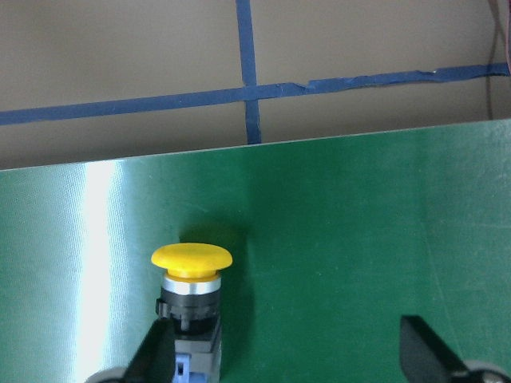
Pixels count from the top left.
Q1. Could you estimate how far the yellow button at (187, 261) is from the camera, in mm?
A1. 184

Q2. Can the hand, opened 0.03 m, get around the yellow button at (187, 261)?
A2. yes

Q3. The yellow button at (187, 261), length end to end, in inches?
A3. 1.6

